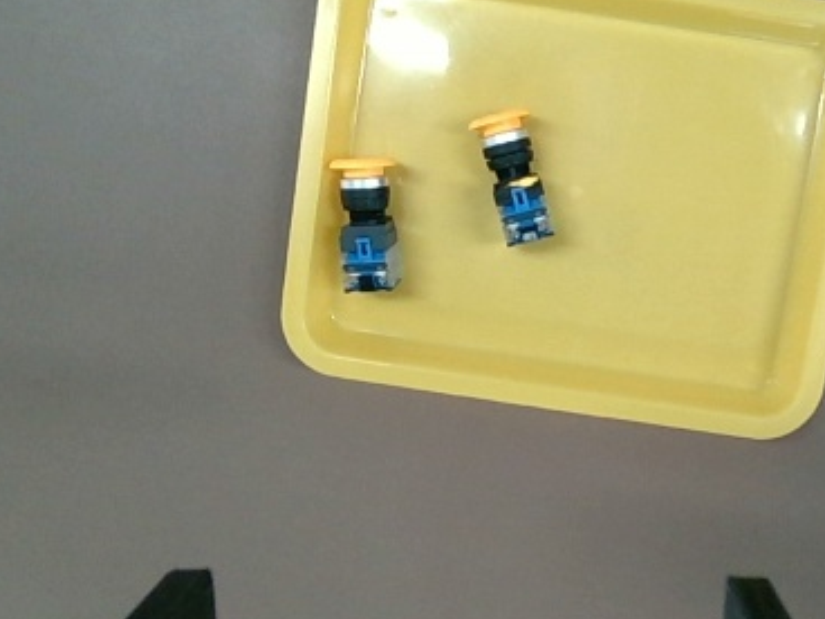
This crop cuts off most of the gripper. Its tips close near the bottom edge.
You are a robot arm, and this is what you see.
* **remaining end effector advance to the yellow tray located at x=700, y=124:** 39 cm
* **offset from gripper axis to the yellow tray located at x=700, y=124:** right 12 cm and up 11 cm
